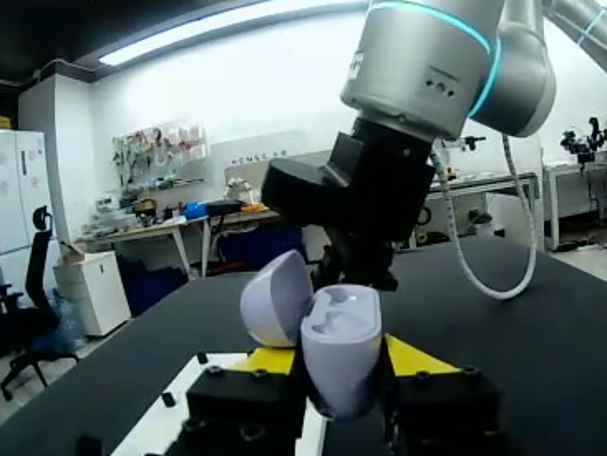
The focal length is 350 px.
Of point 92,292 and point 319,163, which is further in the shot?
point 319,163

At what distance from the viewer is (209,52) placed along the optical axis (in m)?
3.15

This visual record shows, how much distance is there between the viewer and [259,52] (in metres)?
3.08

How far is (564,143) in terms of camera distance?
232.1cm

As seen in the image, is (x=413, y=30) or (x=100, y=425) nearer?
(x=413, y=30)

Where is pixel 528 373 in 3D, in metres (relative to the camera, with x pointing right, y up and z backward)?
(0.179, -0.125, -0.226)

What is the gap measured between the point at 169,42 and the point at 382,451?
3494 mm

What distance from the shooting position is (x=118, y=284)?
8.671 ft

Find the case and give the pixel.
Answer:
(339,329)

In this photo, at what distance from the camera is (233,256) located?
288.8 centimetres

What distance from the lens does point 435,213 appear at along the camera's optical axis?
2.81m

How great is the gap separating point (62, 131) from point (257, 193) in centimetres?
225.8

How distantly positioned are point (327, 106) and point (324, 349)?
10.284 ft

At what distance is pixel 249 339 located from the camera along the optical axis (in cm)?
41.4

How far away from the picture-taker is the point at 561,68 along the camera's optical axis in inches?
100.58

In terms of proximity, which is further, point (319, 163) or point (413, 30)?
point (319, 163)

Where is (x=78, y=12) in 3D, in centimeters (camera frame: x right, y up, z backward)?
(-256.8, 225.1, -269.7)

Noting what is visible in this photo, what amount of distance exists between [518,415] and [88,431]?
356 millimetres
